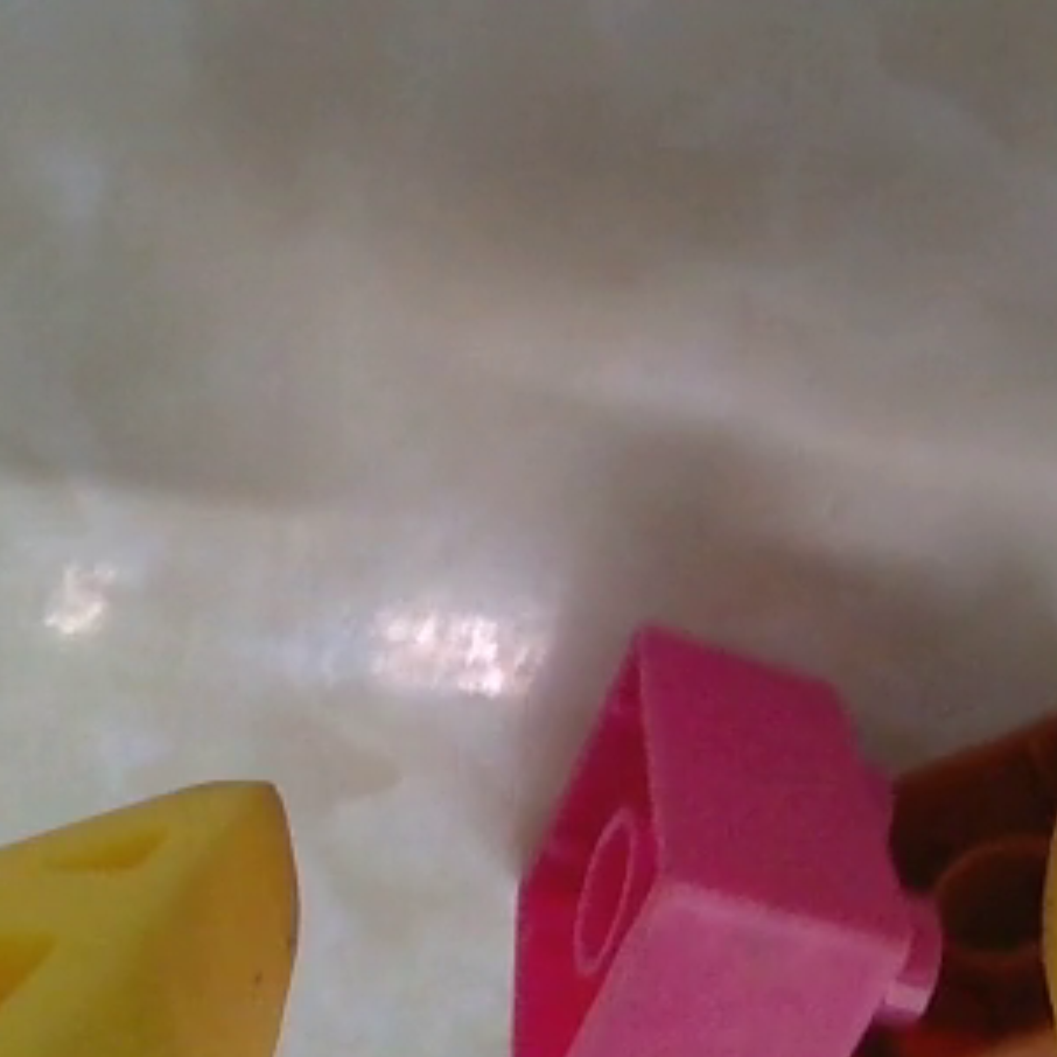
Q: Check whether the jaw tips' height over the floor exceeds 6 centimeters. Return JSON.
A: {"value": false}
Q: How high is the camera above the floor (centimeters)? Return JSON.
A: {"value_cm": 10.4}
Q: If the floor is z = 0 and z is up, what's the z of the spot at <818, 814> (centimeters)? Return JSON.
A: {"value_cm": 2.0}
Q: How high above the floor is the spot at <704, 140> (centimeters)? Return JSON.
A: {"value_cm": 0.0}
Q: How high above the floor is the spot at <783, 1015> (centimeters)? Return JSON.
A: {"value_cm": 3.2}
